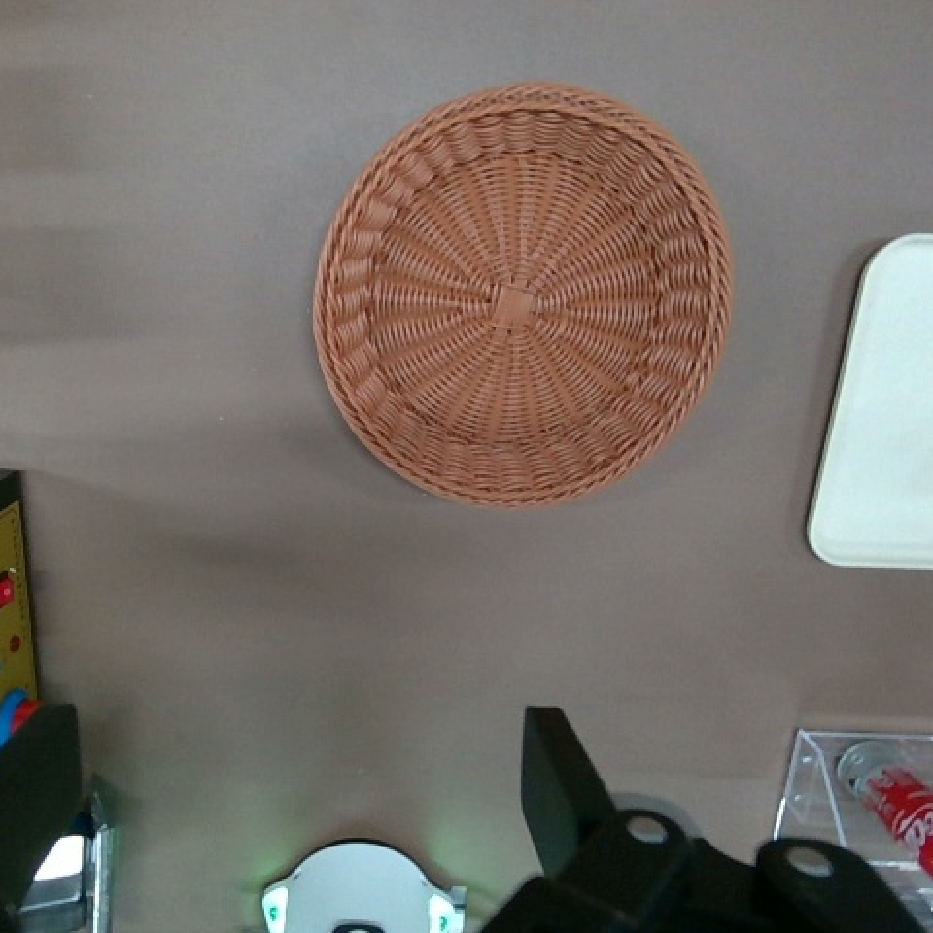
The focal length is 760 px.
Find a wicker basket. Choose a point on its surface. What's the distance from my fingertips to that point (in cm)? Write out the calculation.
Where the fingertips would meet: at (307, 718), depth ≈ 16.3 cm
Wicker basket: at (523, 290), depth ≈ 56.7 cm
Ahead = object depth - fingertip depth = 56.7 - 16.3 = 40.4 cm
Right of the fingertips ≈ 13.3 cm
Down from the fingertips ≈ -19.2 cm
Total distance = √(ahead² + right² + down²) = √(40.4² + 13.3² + (-19.2)²) = 46.7 cm
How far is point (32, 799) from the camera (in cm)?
12.7
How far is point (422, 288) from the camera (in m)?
0.570
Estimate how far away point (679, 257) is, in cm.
54.1
